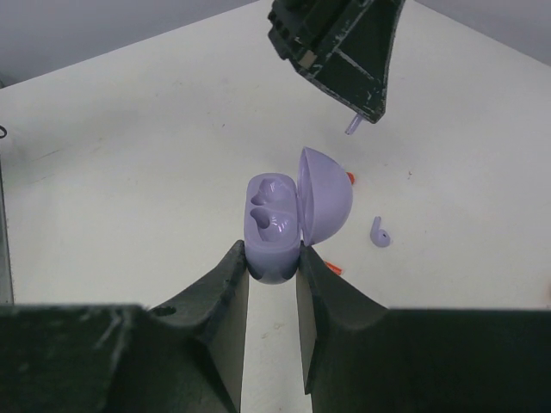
extra depth of the surface at (297, 120) over the open lavender case located at (275, 245) - 31.8 cm
the surface at (437, 107) camera distance - 42.5 cm
deeper object, the surface at (228, 224) vs the surface at (319, 202) - the surface at (228, 224)
